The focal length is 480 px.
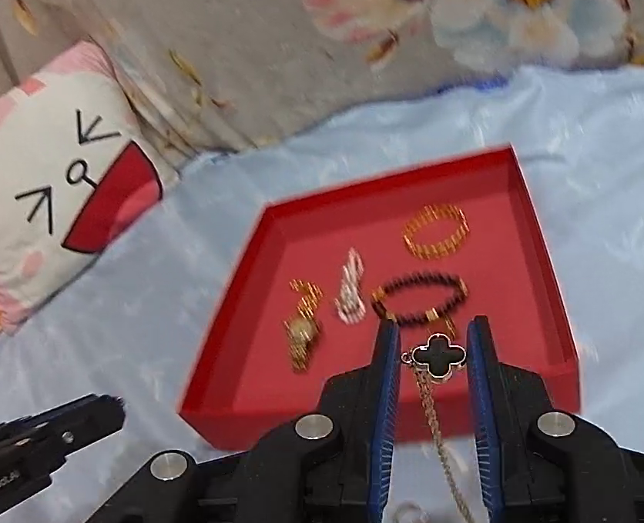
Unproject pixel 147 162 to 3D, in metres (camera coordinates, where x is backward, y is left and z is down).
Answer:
(-0.689, 0.273, -0.142)

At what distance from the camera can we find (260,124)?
681mm

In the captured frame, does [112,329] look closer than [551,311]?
No

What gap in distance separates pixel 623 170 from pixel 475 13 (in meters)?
0.253

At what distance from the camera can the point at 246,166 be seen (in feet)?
2.095

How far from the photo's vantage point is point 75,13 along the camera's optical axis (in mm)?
643

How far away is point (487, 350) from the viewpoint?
0.334 ft

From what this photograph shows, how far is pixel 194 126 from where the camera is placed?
0.722 meters

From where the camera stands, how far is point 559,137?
0.398 m

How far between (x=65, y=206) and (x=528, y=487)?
27.08 inches

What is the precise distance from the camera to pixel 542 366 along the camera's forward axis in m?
0.260

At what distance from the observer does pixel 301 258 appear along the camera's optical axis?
1.491ft

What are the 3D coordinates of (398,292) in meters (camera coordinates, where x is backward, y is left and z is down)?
(-0.366, -0.059, 0.024)

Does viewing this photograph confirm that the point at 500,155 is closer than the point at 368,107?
Yes

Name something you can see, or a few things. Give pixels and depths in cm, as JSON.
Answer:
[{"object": "black clover pendant", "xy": [438, 355], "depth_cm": 12.5}]

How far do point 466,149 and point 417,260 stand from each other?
0.476ft

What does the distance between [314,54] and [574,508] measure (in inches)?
23.51
